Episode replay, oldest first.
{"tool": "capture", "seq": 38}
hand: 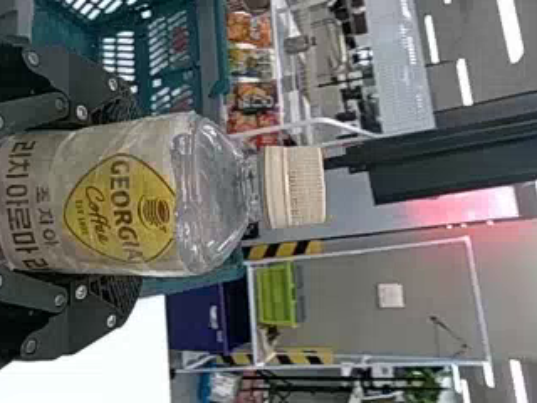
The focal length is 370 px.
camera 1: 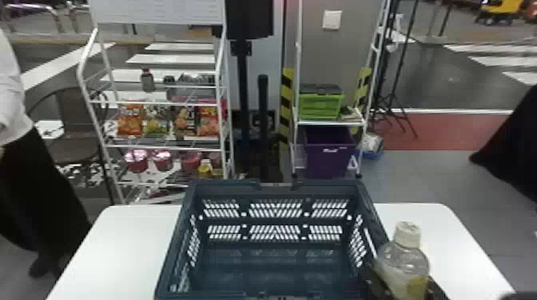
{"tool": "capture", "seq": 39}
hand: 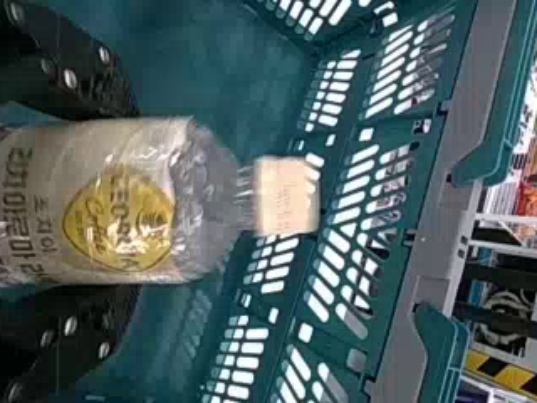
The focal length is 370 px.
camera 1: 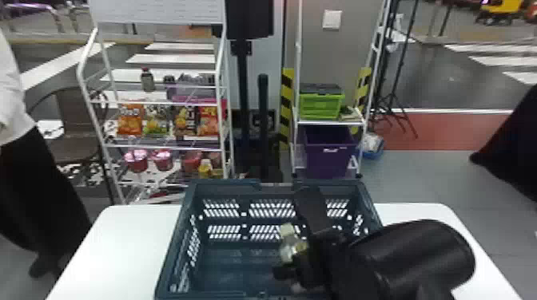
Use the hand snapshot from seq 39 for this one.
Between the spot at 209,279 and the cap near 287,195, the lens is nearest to the cap near 287,195.
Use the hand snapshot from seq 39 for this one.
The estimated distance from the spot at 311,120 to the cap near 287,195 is 0.8 feet.
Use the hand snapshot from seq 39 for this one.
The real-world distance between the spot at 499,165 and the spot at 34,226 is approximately 0.8 feet.
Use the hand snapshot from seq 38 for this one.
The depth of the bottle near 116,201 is 0.4 feet.
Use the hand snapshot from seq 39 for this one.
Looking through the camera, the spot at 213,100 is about 1.2 feet away.
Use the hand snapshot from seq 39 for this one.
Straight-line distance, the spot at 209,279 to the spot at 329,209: 0.5 feet.
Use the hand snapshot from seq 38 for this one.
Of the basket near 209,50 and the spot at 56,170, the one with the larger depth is the basket near 209,50.
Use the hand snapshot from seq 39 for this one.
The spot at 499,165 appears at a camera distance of 0.7 feet.
